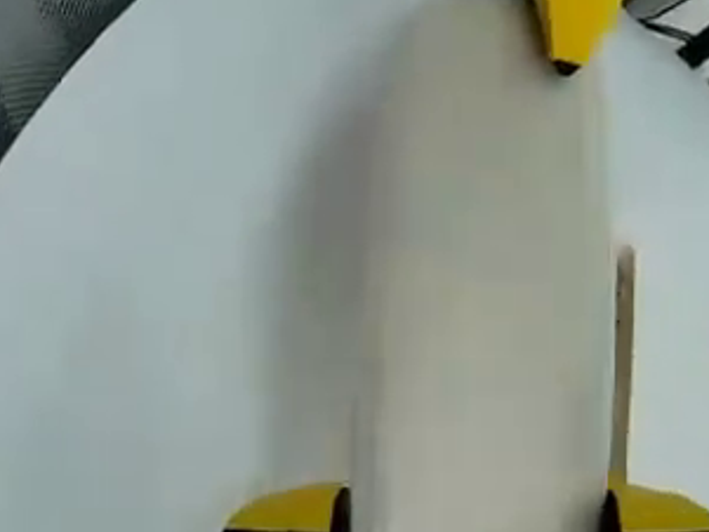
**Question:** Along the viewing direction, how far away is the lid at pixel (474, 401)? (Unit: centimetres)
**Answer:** about 9.8 centimetres

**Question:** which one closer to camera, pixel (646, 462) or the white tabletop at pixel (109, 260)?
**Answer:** the white tabletop at pixel (109, 260)

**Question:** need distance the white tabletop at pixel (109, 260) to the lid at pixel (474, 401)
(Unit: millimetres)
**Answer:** about 145 millimetres

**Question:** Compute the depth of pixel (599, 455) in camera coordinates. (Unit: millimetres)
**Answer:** about 95 millimetres

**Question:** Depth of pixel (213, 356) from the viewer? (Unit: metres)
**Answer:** about 0.177 metres

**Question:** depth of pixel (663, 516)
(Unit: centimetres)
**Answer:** about 7.5 centimetres

